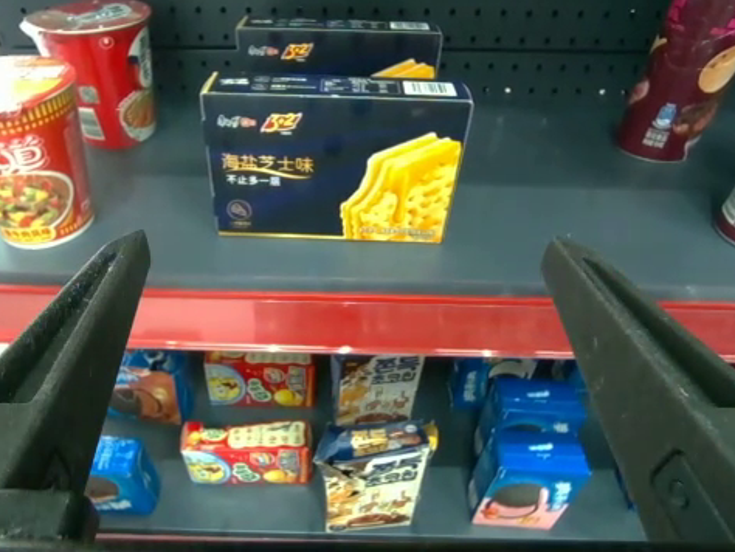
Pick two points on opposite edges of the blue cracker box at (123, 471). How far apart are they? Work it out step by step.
Actual size ≈ 8.7 cm
Edges: (121, 512), (125, 439)
Size in pixels = sqrt((125 - 121)^2 + (512 - 439)^2) = 73 px
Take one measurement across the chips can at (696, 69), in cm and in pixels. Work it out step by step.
Actual size ≈ 6.4 cm
Edges: (652, 45), (727, 86)
Size in pixels = sqrt((727 - 652)^2 + (86 - 45)^2) = 85 px
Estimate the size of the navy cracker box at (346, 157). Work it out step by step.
Actual size ≈ 15.3 cm
Edges: (206, 152), (460, 162)
Size in pixels = sqrt((460 - 206)^2 + (162 - 152)^2) = 254 px
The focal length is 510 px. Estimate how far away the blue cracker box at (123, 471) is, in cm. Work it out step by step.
Depth = focal length * actual size / size in pixels = 510 * 8.7 / 73 = 60.8 cm
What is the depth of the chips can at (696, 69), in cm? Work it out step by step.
Depth = focal length * actual size / size in pixels = 510 * 6.4 / 85 = 38.4 cm
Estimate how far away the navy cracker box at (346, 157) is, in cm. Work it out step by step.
Depth = focal length * actual size / size in pixels = 510 * 15.3 / 254 = 30.7 cm
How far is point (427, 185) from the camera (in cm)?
31.5
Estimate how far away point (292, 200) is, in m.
0.325
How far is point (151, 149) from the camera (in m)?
0.440
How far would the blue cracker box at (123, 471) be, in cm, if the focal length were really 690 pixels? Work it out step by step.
Depth = focal length * actual size / size in pixels = 690 * 8.7 / 73 = 82.2 cm
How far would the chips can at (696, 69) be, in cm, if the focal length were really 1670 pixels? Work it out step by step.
Depth = focal length * actual size / size in pixels = 1670 * 6.4 / 85 = 125.7 cm
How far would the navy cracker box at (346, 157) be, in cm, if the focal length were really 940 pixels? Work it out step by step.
Depth = focal length * actual size / size in pixels = 940 * 15.3 / 254 = 56.6 cm
